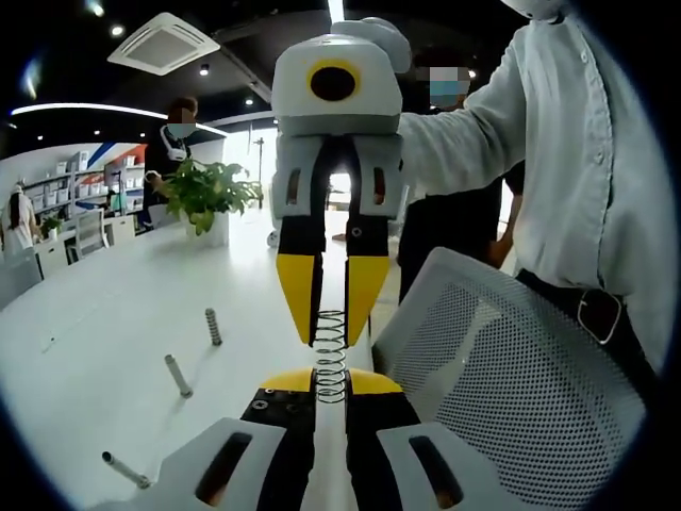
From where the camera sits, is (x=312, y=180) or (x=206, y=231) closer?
(x=312, y=180)

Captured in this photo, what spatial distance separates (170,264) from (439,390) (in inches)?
28.77

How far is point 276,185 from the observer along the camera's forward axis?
126 mm

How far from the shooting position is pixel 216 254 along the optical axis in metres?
0.666

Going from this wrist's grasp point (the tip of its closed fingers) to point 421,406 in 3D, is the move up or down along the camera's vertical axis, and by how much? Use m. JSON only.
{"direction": "down", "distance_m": 0.087}

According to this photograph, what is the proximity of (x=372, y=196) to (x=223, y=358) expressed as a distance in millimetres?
272

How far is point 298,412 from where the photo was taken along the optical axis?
0.068 m

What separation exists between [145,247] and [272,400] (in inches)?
40.81

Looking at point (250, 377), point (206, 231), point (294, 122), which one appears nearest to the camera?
point (294, 122)

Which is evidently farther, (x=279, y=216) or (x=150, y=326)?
(x=150, y=326)

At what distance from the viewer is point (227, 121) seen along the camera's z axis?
3913mm

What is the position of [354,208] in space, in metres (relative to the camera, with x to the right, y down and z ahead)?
(0.010, -0.032, 0.123)

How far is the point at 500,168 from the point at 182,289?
65.0cm

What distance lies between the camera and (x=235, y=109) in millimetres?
3658

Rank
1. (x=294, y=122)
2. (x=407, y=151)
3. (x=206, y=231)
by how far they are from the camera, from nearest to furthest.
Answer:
(x=294, y=122)
(x=407, y=151)
(x=206, y=231)

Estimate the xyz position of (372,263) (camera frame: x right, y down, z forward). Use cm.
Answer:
(1.9, -0.1, 11.4)

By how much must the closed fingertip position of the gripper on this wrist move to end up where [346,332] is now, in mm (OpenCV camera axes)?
(2, -24, -3)

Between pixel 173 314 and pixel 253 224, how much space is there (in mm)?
953

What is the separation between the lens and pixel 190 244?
782 mm

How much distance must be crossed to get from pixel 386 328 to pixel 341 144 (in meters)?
0.250

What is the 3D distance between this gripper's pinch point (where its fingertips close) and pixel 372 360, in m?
0.209

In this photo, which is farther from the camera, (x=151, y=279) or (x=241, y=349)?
(x=151, y=279)

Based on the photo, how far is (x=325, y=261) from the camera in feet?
2.157

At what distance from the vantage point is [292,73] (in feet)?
0.275

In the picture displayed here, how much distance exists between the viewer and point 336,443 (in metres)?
0.163

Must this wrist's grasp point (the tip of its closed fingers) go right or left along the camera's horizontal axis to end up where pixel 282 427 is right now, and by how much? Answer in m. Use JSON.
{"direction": "left", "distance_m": 0.021}

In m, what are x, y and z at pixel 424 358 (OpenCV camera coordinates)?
(0.098, 0.103, 0.223)
